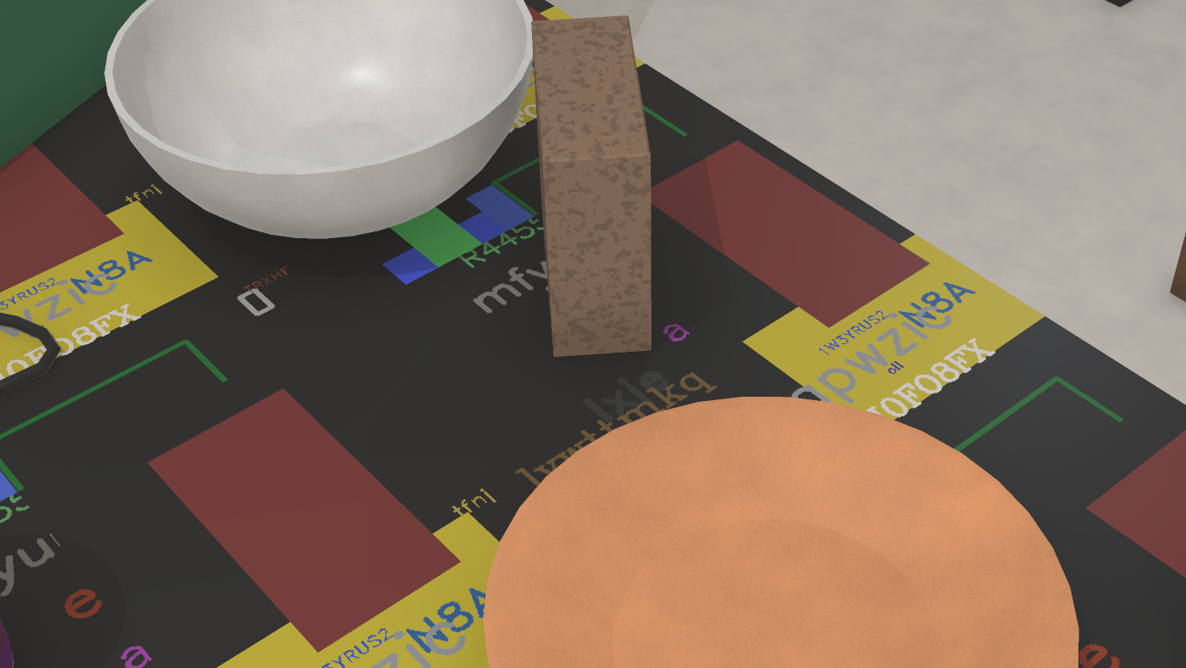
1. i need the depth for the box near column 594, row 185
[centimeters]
56.7 cm
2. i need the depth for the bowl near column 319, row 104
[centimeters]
72.7 cm
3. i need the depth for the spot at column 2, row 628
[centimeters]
51.6 cm
